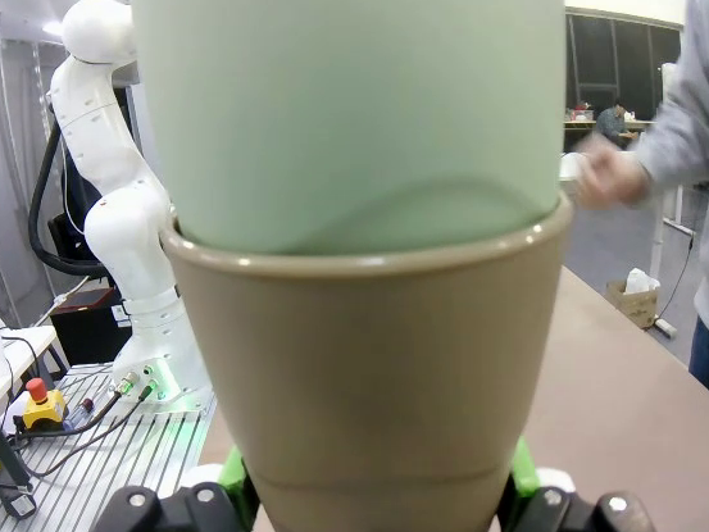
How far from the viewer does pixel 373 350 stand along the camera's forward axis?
64 mm

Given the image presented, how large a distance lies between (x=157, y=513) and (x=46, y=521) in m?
0.690

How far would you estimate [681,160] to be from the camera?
51.4 centimetres

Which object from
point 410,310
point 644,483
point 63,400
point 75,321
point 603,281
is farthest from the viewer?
point 603,281

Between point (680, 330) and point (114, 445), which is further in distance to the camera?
point (680, 330)

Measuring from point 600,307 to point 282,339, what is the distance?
73.0 centimetres

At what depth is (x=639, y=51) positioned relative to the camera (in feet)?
17.905

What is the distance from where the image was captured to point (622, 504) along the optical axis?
0.258ft

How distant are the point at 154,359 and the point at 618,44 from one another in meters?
7.236

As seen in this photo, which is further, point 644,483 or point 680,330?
point 680,330

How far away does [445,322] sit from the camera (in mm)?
63

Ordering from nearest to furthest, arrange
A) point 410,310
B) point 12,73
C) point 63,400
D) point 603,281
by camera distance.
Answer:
1. point 410,310
2. point 63,400
3. point 603,281
4. point 12,73

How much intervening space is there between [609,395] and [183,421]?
0.675 m

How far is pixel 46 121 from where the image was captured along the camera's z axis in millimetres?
3610

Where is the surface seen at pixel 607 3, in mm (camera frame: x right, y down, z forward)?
(3566, -3761, 5082)

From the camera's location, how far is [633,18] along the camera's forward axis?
5131mm

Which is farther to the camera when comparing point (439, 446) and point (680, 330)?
point (680, 330)

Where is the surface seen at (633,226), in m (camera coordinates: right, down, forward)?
(2.487, -0.377, 3.576)

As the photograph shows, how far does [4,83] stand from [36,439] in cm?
380.2

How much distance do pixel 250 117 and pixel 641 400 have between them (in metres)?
0.552

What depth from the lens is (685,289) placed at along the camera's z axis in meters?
2.566

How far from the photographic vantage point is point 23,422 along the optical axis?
71.6cm

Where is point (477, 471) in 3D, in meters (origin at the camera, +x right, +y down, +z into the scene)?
(0.025, 0.041, 0.084)
